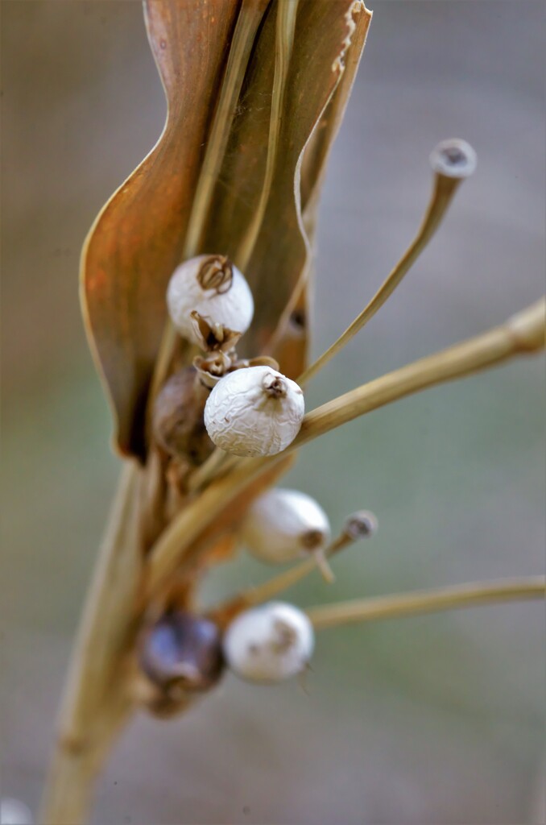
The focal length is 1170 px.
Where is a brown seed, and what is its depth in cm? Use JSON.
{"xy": [182, 417], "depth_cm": 10.4}
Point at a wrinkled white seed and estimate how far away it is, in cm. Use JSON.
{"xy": [254, 412], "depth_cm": 8.7}
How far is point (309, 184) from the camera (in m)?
0.107
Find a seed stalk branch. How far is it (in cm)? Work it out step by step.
Position in the image: (397, 273)
Opposite edges: (303, 385), (459, 179)
Size in the image = sqrt((459 - 303)**2 + (385 - 179)**2) = 258 px
Real size ~ 1.9 cm
Distance from the camera = focal length * real size / size in the image = 1170 * 1.9 / 258 = 8.6 cm
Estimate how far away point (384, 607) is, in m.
0.121
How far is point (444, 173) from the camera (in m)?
0.082
